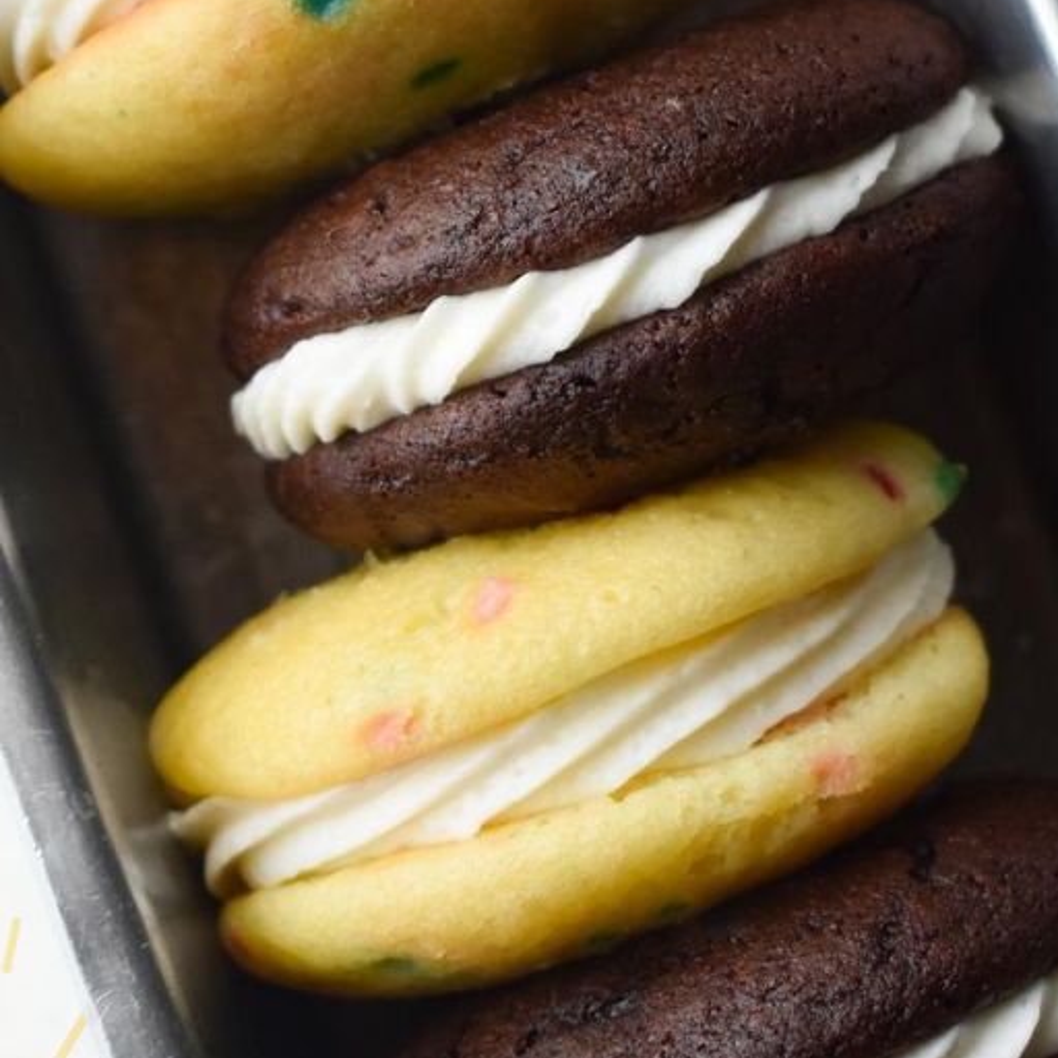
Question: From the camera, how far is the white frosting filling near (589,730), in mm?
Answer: 280 millimetres.

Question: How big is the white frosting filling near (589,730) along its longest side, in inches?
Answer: 2.7 inches.

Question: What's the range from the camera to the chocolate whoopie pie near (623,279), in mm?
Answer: 274 millimetres.

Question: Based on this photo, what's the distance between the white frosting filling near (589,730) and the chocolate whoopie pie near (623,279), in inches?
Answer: 1.6 inches.

